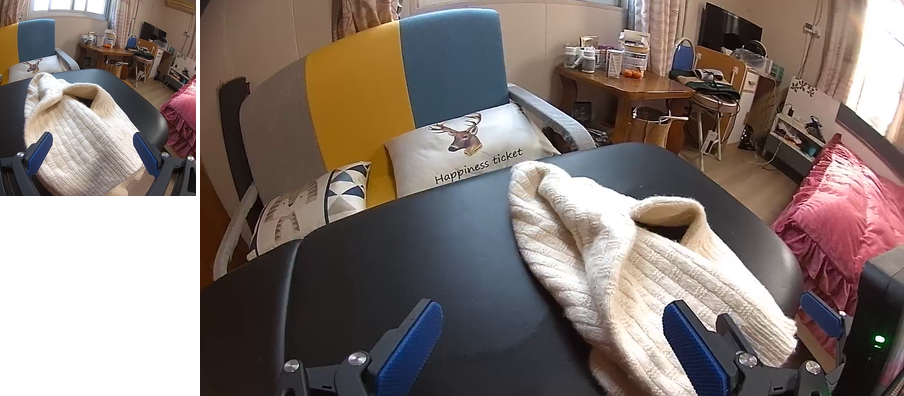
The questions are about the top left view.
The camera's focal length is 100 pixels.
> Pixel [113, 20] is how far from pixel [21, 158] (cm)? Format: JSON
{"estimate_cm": 167.3}
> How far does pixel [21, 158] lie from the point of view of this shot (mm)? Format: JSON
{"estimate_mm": 56}
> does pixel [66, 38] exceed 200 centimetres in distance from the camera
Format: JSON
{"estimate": false}
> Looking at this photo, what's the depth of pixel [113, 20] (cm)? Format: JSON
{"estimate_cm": 120.8}
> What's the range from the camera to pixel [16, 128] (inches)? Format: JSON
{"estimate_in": 8.3}
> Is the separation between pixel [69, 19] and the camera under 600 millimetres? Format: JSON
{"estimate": false}
